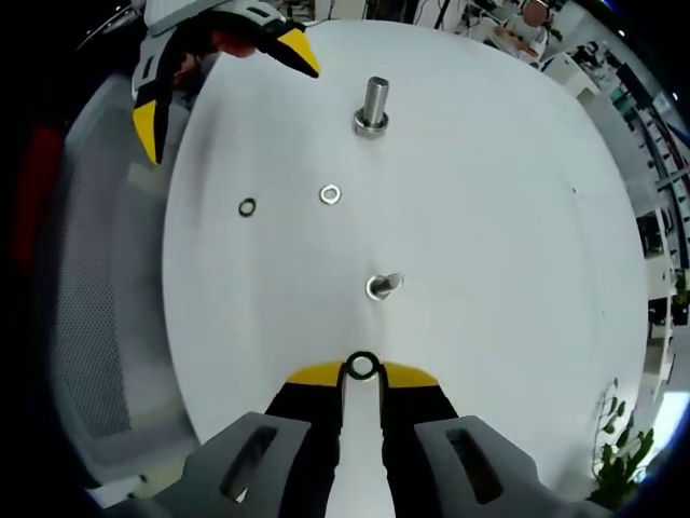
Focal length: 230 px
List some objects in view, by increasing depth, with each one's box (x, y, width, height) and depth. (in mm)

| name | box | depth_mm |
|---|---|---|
| silver metal washer | [351, 357, 25, 25] | 131 |
| silver metal bolt | [365, 273, 39, 28] | 179 |
| silver metal bolt | [354, 77, 35, 61] | 198 |
| silver metal washer | [319, 185, 23, 20] | 201 |

